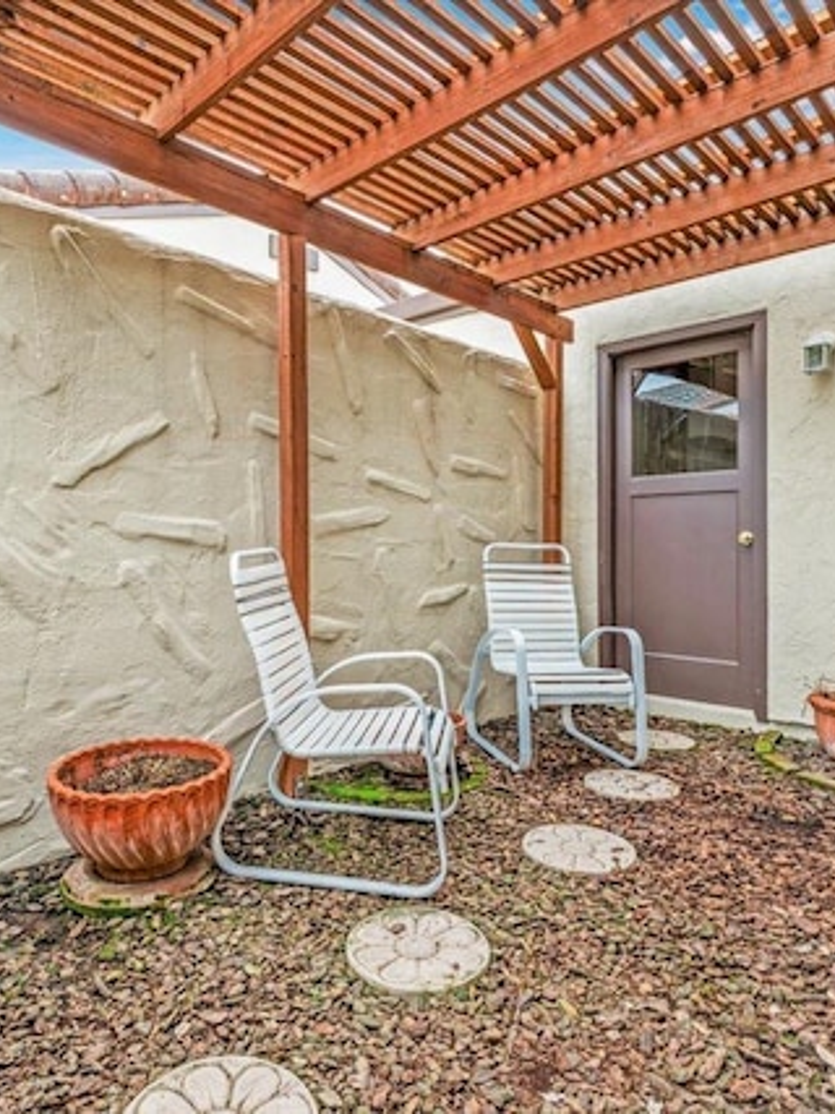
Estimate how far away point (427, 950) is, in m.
1.793
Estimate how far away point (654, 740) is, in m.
3.580
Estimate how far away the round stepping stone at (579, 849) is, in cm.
236.3
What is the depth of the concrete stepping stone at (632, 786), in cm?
295.1
